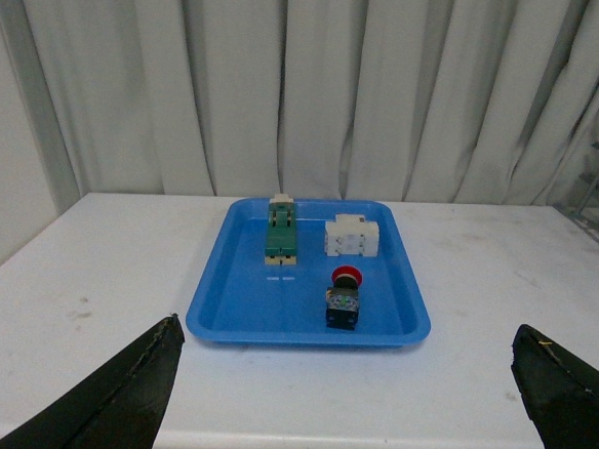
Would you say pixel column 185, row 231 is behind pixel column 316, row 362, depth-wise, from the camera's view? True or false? true
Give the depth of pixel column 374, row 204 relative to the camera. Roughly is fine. The camera is separated from pixel column 374, row 204 by 68 centimetres.
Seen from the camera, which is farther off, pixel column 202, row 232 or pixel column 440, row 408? Out of pixel column 202, row 232 and pixel column 440, row 408, the one further from the camera is pixel column 202, row 232.
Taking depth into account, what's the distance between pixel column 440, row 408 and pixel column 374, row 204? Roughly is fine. The Euclidean distance from pixel column 440, row 408 to pixel column 374, row 204 measures 37 centimetres.
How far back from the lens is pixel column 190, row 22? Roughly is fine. Seen from the camera, pixel column 190, row 22 lies at a depth of 62 centimetres.
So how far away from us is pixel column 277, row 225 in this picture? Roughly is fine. Measured from the camera, pixel column 277, row 225 is 61 centimetres away.
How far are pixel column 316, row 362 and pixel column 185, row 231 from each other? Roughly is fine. From pixel column 316, row 362 to pixel column 185, row 231 it is 34 centimetres.
